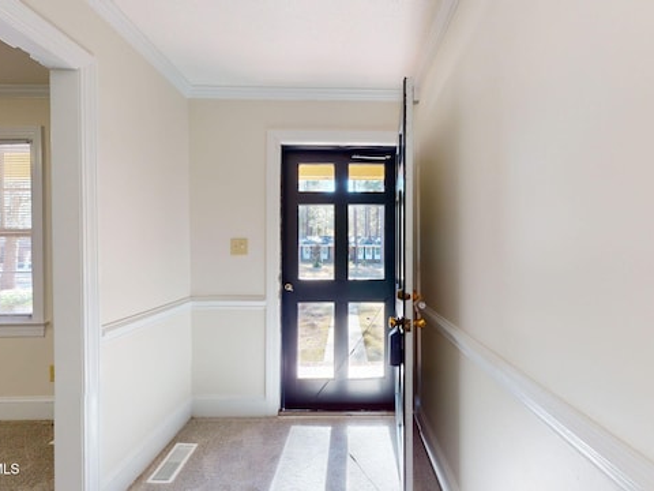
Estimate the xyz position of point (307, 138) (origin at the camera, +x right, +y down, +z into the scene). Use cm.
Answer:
(-14, -78, 285)

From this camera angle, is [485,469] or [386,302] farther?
[386,302]

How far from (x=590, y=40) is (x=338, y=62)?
1.86 metres

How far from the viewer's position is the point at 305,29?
2.05 meters

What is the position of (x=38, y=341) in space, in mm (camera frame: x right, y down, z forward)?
(-2056, 688, 2910)

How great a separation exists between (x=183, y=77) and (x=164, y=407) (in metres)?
2.19

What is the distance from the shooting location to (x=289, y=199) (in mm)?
3004

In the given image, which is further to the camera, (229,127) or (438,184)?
(229,127)

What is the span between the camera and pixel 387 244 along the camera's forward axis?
2978 millimetres

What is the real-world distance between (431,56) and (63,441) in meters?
2.64

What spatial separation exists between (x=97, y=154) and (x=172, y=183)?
31.3 inches

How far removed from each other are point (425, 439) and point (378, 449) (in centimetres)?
31

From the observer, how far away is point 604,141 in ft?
2.37

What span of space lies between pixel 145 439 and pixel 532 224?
235cm

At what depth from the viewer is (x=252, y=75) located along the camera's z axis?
8.75 feet

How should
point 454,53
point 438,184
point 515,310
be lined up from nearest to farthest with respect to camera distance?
point 515,310 → point 454,53 → point 438,184

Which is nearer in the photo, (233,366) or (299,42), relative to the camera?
(299,42)

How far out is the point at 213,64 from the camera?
254 centimetres

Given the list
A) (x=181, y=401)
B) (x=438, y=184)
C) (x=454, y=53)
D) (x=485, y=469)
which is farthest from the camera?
(x=181, y=401)

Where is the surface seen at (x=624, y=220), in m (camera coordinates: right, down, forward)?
(0.54, -0.05, 0.67)

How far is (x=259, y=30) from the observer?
6.86 feet

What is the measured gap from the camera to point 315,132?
2.83 metres

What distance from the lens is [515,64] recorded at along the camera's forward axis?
3.64 ft
